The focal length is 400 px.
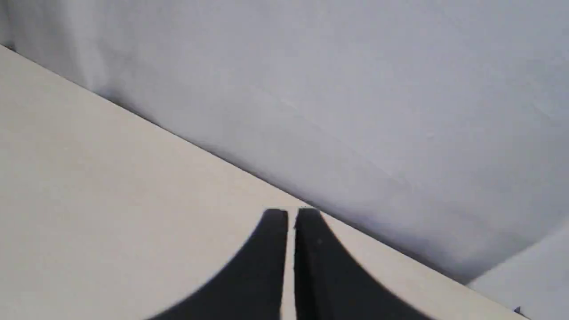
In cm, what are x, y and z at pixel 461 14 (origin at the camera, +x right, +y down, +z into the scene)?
(22.4, -17.4, 50.9)

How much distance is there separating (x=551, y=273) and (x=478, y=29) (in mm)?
477

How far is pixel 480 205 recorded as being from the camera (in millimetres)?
685

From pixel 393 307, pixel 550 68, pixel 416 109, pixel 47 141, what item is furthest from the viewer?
pixel 47 141

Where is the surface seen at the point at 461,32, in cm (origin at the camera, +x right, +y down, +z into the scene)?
(23.0, -15.4, 52.2)

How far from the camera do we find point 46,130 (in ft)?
2.450

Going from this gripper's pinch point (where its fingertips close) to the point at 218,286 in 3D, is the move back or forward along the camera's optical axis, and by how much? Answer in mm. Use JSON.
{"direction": "back", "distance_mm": 47}

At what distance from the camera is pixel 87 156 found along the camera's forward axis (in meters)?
0.736

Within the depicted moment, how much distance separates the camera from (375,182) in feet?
2.406

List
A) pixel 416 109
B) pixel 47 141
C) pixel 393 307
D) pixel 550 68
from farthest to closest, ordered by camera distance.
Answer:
pixel 47 141, pixel 416 109, pixel 550 68, pixel 393 307

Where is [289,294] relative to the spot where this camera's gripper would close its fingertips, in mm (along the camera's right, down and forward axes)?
(5, 217, 550)

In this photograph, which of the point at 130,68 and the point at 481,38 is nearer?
the point at 481,38

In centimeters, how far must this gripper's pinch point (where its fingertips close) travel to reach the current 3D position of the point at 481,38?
50.1

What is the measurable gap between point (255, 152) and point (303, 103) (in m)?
0.166

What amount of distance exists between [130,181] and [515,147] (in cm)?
64.0

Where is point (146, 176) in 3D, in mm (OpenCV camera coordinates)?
(-259, 49, 745)

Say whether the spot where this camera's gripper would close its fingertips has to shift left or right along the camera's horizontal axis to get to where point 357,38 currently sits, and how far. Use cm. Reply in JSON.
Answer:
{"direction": "right", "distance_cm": 10.2}

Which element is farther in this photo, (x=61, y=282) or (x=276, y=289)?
(x=61, y=282)

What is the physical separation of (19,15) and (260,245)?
888 millimetres

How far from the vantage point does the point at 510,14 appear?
490mm

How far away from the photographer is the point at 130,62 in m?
0.750

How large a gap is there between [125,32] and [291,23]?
316mm

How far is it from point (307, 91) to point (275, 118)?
0.087m

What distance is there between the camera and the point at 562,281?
708mm

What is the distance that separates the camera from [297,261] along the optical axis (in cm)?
10.7

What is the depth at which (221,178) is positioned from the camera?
80.1 cm

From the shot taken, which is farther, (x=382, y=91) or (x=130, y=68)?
(x=130, y=68)
